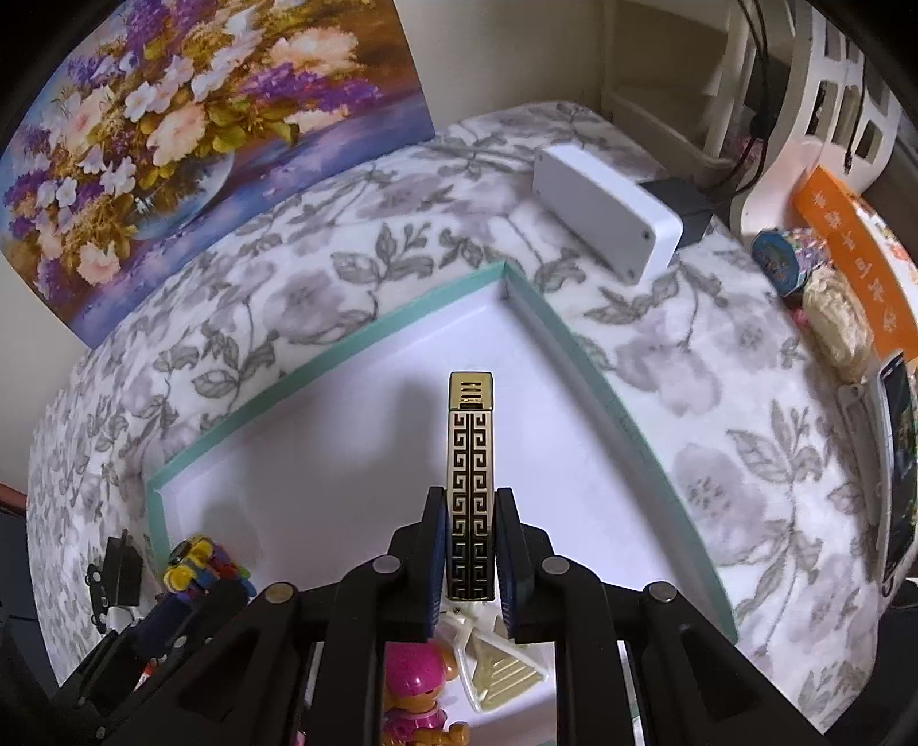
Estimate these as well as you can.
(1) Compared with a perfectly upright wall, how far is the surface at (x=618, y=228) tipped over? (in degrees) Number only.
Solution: 7
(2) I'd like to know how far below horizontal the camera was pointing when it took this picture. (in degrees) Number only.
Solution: 64
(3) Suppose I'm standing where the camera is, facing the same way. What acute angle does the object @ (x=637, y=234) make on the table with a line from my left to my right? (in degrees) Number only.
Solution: 61
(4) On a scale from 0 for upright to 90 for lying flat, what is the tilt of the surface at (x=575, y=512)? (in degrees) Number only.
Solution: 90
